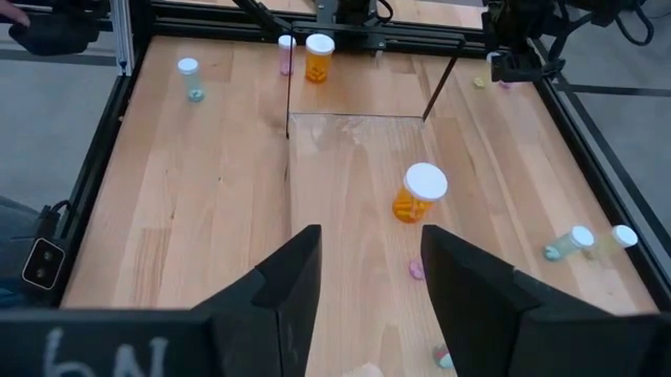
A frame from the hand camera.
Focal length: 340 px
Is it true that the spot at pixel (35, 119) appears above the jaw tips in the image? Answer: Yes.
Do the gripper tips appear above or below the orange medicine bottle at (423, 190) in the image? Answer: The gripper tips appear below the orange medicine bottle at (423, 190) in the image.
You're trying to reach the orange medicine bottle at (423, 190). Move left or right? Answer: Confirmed: right.
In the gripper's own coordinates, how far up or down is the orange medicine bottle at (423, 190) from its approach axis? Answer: Go 2.9 inches down.
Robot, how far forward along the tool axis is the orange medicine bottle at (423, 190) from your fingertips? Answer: The orange medicine bottle at (423, 190): 9.3 inches.
